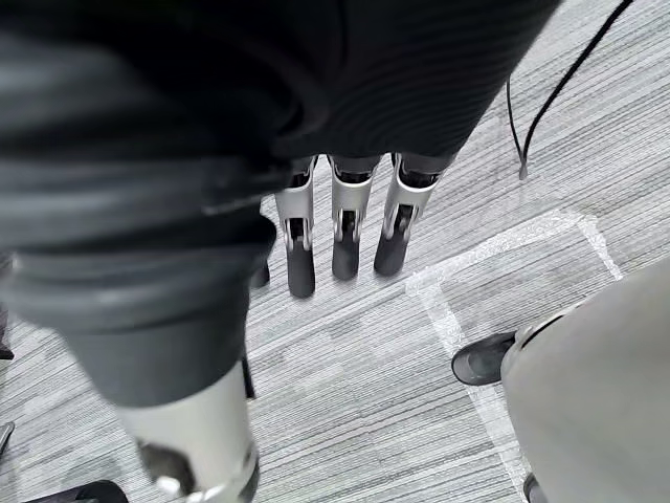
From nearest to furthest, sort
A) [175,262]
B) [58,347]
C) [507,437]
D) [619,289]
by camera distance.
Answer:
[175,262]
[619,289]
[507,437]
[58,347]

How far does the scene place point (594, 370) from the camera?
0.15 meters

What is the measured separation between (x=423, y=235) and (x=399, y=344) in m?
0.20

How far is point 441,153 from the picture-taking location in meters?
0.08

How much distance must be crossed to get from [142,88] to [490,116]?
0.68 m

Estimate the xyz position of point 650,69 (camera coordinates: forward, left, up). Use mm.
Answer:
(507, -539, 322)

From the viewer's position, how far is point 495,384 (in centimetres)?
51.2

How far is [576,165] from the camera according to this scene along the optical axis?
20.62 inches

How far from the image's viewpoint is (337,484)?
57.2 centimetres

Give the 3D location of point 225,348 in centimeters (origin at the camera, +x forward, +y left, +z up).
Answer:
(6.9, 2.2, -1.8)

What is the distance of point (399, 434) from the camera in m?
0.55

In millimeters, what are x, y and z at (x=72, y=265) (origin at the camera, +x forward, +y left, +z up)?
(47, 38, 0)

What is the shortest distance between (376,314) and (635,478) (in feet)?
1.52

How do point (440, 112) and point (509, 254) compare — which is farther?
point (509, 254)

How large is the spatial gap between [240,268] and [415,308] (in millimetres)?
545

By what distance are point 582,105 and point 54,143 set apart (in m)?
0.73

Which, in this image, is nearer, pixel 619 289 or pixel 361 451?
pixel 619 289

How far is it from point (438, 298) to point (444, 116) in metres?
0.53

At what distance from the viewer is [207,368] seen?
0.223 ft

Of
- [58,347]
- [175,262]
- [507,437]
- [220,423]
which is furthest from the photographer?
[58,347]

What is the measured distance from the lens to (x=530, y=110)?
1.835 ft

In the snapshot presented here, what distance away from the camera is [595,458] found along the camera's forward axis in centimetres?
14.8
